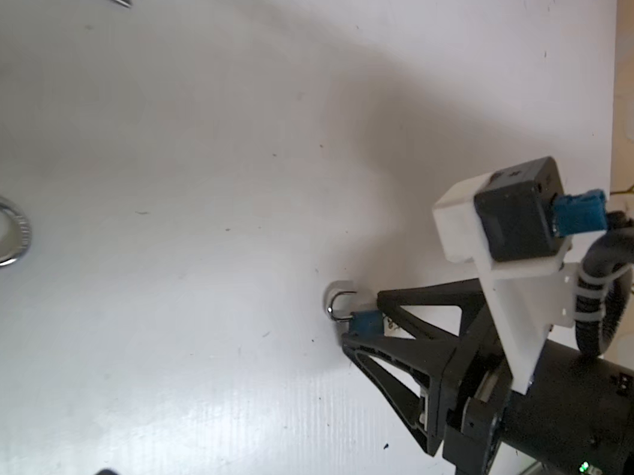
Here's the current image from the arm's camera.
The surface at (241, 448) is at a depth of 8.5 inches.
Relative to the camera, the surface at (438, 129) sits at a depth of 13.0 inches.
Relative to the camera, the surface at (233, 323) sits at a depth of 8.5 inches.
Looking through the camera, the surface at (333, 50) is about 10.3 inches away.
The direct distance between the surface at (233, 323) and the surface at (438, 129) works out to 8.8 inches.
The surface at (218, 378) lies at roughly 8.2 inches from the camera.
